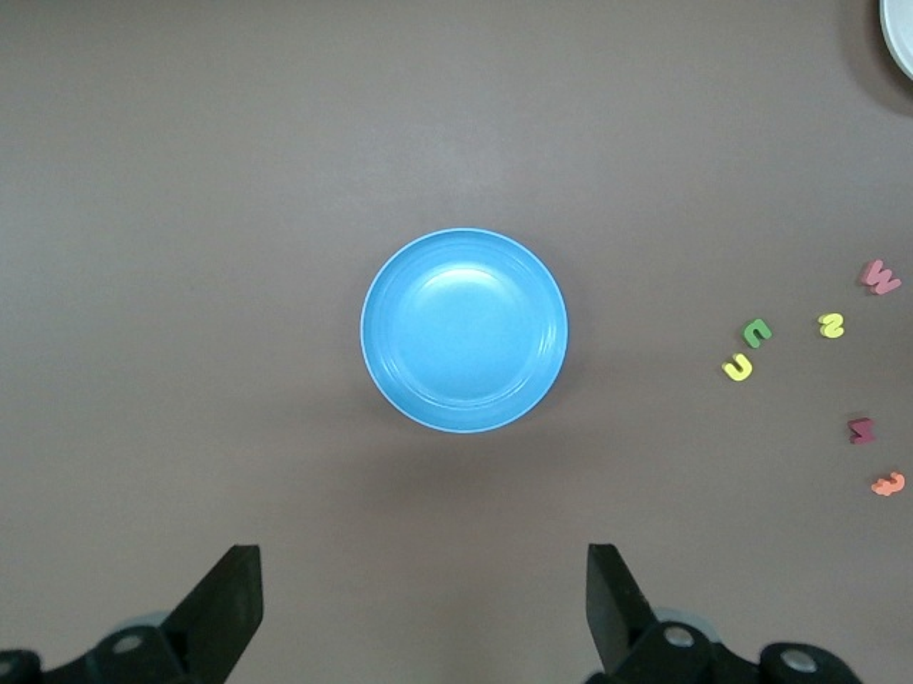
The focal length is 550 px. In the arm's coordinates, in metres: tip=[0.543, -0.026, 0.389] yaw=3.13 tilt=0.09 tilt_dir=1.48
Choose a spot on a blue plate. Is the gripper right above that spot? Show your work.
Blue plate: pixel (464, 317)
Going straight down, the gripper lands at: (453, 340)
Gap right in the picture ≈ 0.012 m
Gap up in the picture ≈ 0.023 m
Picture right, in the arm's axes = (cos(yaw), sin(yaw)) = (cos(3.13), sin(3.13)) = (-1.000, 0.012)
Picture up, in the arm's axes = (-sin(yaw), cos(yaw)) = (-0.012, -1.000)
Move = gap right × picture right + gap up × picture up = 0.012 × (-1.000, 0.012) + 0.023 × (-0.012, -1.000) = (-0.012, -0.023) m
Target = tip + move = (0.543, -0.026) + (-0.012, -0.023) = (0.531, -0.049) m
Distance to move = √((-0.012)² + (-0.023)²) = 0.026 m
Lined up (within 0.02 m)? 0.026 ≥ 0.02, so no
